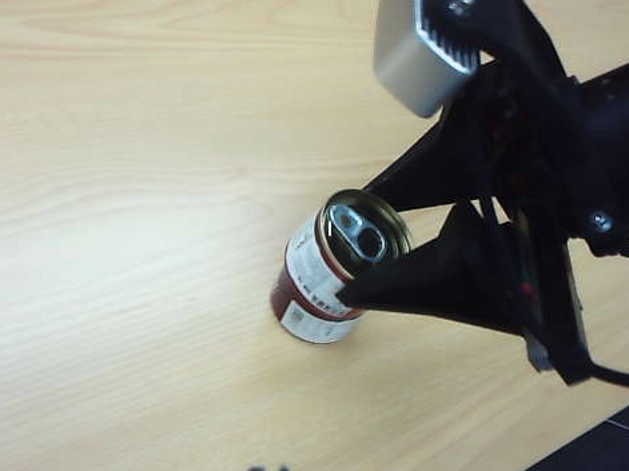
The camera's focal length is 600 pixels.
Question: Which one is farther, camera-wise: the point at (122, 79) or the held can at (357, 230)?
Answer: The farther one is the point at (122, 79).

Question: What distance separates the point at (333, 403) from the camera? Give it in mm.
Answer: The camera is 323 mm from the point at (333, 403).

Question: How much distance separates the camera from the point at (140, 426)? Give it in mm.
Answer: It's roughly 286 mm from the lens.

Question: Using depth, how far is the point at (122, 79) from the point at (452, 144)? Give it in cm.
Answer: About 24.7 cm.

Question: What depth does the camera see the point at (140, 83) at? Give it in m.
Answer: That's 0.423 m.

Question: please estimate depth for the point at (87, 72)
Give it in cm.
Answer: 41.4 cm, roughly.

